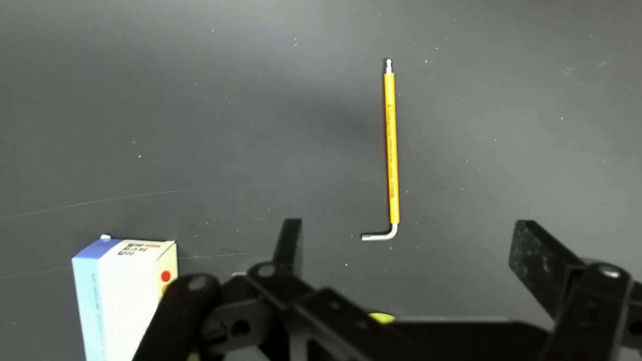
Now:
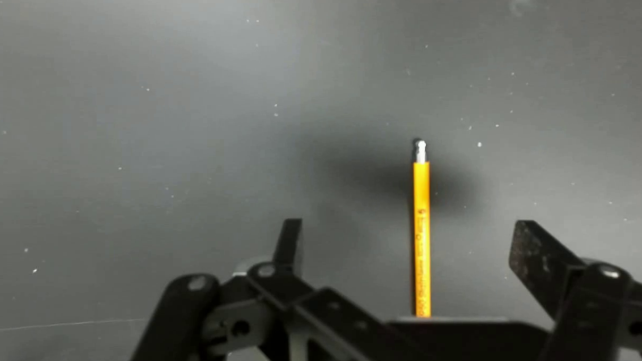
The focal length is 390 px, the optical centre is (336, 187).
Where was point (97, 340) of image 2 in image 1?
[178, 202]
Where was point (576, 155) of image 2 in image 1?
[488, 65]
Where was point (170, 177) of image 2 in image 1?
[225, 87]
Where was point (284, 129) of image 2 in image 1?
[300, 52]
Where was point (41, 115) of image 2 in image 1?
[141, 47]
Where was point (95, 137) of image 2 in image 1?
[176, 61]
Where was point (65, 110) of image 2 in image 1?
[156, 43]
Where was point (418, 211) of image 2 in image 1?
[387, 105]
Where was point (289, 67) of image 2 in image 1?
[302, 10]
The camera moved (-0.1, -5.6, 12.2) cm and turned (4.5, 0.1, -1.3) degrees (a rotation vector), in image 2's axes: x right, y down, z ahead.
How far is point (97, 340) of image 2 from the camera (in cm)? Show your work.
Same point in image 1: (178, 202)
Lens distortion: small
Corrected for the turn = (178, 202) rotated by (-4.5, -0.1, 1.3) degrees = (176, 229)
Parallax in y = 229 - 340 = -111 px
Pixels from centre = 229 - 187 = 42 px
Depth = (focal length * move down - pixels from centre * move ahead) / parallax = (390 * (-5.6) - 42 * 12.2) / (-111) = (-2184 - 512.4) / (-111) = -2696.4 / (-111) = 24.3 cm
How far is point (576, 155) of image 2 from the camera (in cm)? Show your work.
Same point in image 1: (488, 65)
Lens distortion: small
Corrected for the turn = (488, 65) rotated by (-4.5, -0.1, 1.3) degrees = (486, 101)
Parallax in x = 486 - 576 = -90 px
Pixels from centre = 486 - 336 = 150 px
Depth = (focal length * move right - pixels from centre * move ahead) / parallax = (390 * (-0.1) - 150 * 12.2) / (-90) = (-39 - 1830) / (-90) = -1869 / (-90) = 20.8 cm
